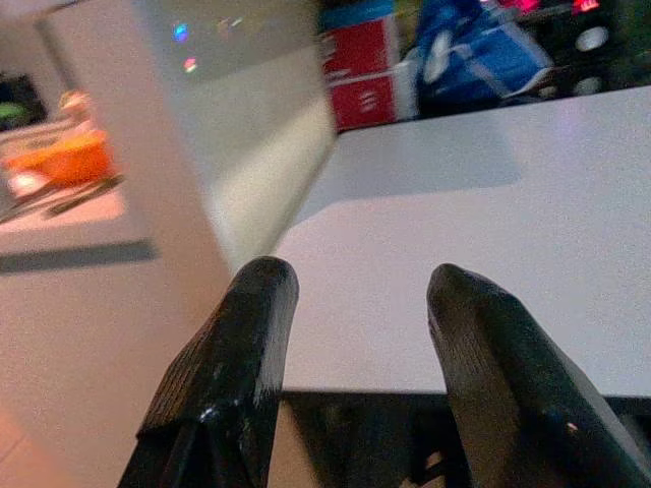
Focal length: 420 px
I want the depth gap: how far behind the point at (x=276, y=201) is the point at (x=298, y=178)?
0.106 m.

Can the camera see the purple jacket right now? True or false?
False.

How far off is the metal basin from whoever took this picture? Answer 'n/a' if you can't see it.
n/a

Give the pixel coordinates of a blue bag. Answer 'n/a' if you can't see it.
(x=478, y=52)

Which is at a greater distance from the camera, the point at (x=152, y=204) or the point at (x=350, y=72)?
The point at (x=350, y=72).

